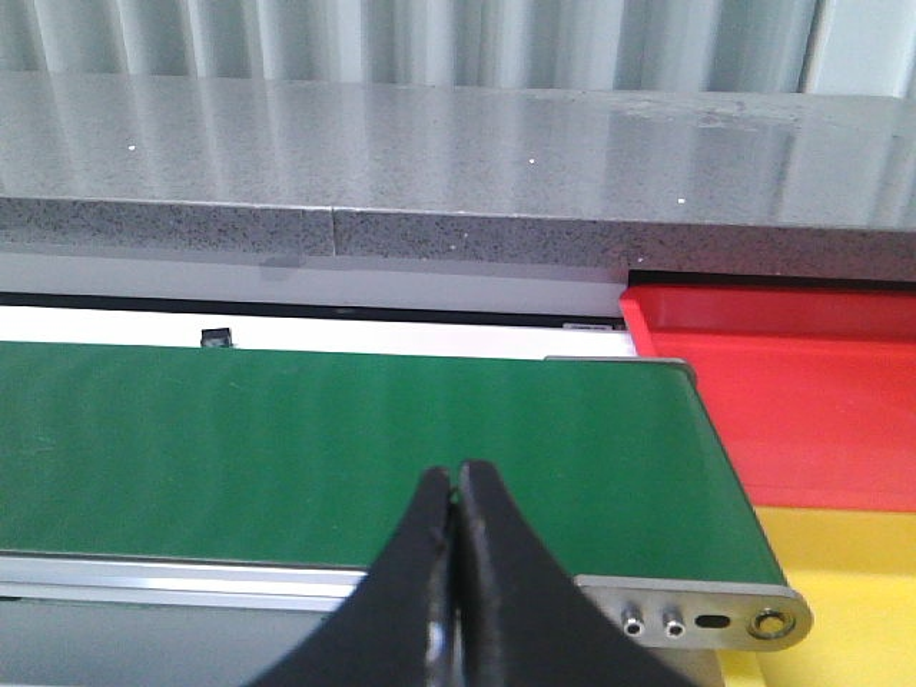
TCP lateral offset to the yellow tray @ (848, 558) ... Right 7 inches
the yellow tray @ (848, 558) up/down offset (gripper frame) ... Down 6 inches
